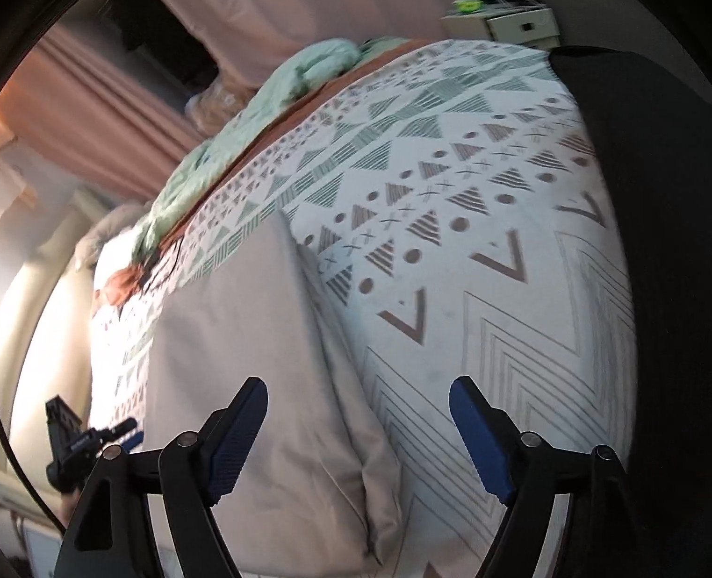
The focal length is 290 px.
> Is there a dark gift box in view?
no
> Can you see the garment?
yes
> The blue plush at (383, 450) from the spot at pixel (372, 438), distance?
not visible
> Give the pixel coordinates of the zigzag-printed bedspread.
(492, 288)
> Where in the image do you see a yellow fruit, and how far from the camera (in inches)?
can't see any yellow fruit
